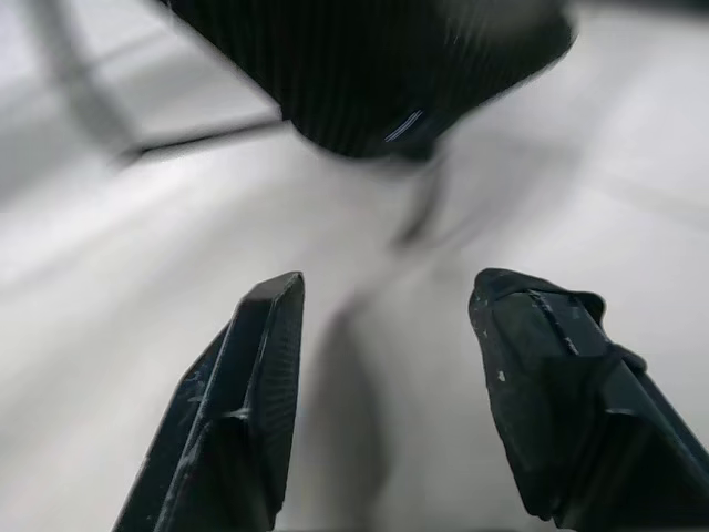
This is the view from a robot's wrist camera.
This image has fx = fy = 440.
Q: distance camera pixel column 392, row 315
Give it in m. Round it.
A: roughly 0.12 meters
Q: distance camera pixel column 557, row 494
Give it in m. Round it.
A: roughly 0.07 meters
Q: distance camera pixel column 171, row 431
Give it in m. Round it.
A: roughly 0.06 meters
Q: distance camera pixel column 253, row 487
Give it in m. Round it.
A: roughly 0.06 meters
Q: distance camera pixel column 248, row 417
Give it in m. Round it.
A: roughly 0.06 meters
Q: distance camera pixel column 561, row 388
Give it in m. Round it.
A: roughly 0.06 meters
